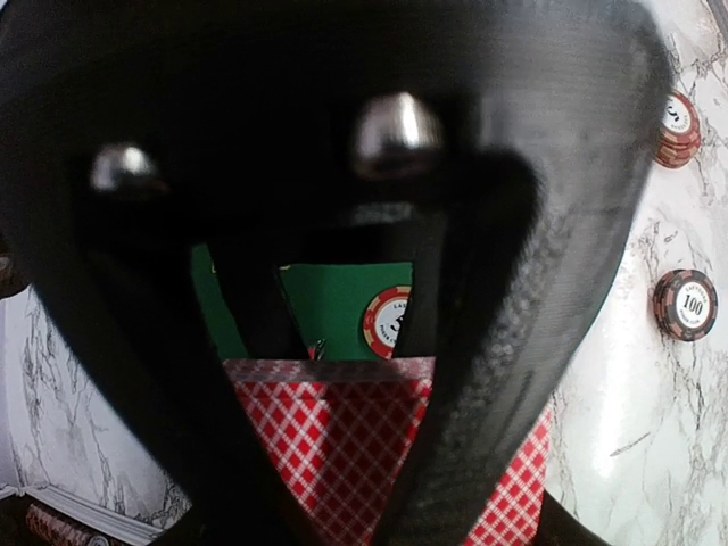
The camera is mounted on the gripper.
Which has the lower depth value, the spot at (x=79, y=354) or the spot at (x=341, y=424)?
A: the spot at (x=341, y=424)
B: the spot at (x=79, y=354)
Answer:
B
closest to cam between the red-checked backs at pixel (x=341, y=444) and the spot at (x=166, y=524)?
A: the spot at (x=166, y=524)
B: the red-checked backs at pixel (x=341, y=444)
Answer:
B
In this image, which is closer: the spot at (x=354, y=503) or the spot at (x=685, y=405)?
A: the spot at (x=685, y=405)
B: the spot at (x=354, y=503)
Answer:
B
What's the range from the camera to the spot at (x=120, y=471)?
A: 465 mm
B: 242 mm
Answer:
B
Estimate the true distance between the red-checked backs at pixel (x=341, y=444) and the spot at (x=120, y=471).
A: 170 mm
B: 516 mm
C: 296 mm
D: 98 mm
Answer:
C
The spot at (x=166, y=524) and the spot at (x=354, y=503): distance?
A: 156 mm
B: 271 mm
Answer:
B
